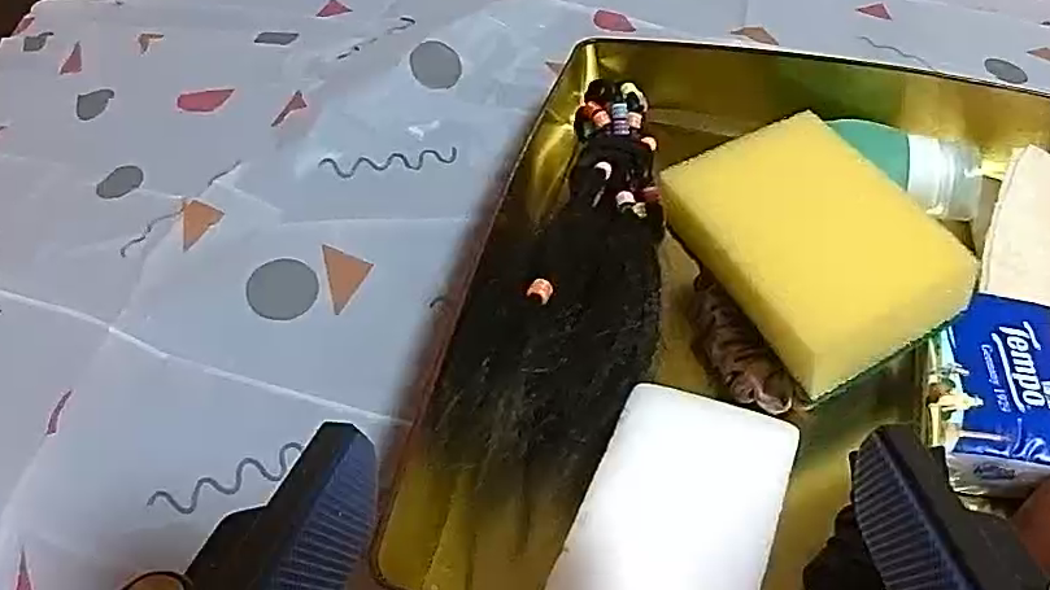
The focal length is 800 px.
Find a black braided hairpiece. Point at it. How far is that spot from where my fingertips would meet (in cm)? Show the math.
Where the fingertips would meet: pixel (614, 423), depth ≈ 13.1 cm
Black braided hairpiece: pixel (557, 330), depth ≈ 25.0 cm
Ahead = object depth − fingertip depth = 25.0 − 13.1 = 11.9 cm
Right of the fingertips ≈ -1.8 cm
Down from the fingertips ≈ 0.1 cm
Straight-line distance = √(ahead² + right² + down²) = √(11.9² + (-1.8)² + 0.1²) = 12.0 cm
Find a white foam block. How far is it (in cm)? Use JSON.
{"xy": [666, 553], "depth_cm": 21.4}
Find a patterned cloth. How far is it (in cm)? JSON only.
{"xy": [190, 230], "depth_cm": 33.3}
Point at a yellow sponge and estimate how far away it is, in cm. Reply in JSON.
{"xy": [831, 259], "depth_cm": 25.5}
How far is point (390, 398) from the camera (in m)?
0.279
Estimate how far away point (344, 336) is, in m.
0.298
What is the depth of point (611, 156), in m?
0.324
